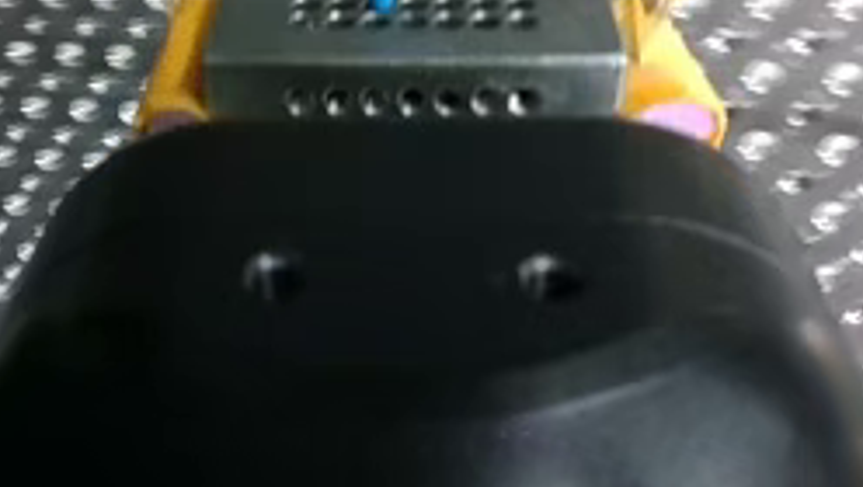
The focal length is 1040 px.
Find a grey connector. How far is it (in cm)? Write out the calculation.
Location: (495, 46)
Opposite edges: (210, 34), (621, 34)
Apparent size = 621 - 210 = 411 px
Real size: about 4.1 cm
Depth = focal length * real size / apparent size = 1040 * 4.1 / 411 = 10.4 cm
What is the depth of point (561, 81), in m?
0.102
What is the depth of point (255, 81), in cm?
10.3
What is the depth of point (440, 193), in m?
0.079
